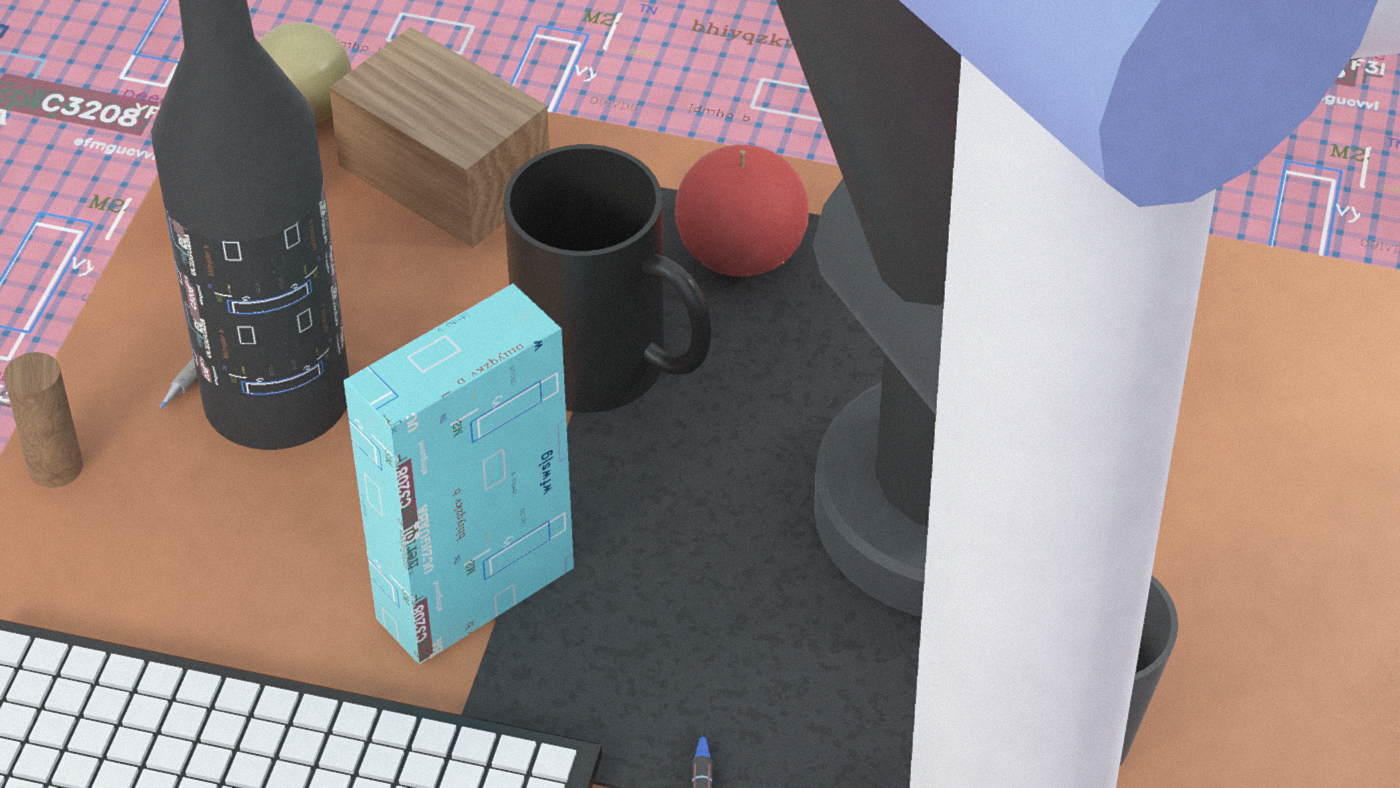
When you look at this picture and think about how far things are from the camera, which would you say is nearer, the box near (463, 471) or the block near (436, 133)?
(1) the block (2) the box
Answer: 2
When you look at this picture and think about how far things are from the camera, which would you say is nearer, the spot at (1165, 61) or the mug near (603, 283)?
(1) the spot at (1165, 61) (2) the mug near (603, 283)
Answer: 1
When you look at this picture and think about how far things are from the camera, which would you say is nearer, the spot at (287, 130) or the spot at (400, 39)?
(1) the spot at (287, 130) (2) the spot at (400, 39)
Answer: 1
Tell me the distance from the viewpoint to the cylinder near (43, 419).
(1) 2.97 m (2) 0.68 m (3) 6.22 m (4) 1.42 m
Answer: 4
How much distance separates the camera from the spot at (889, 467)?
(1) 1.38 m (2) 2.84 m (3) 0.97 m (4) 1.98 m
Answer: 1
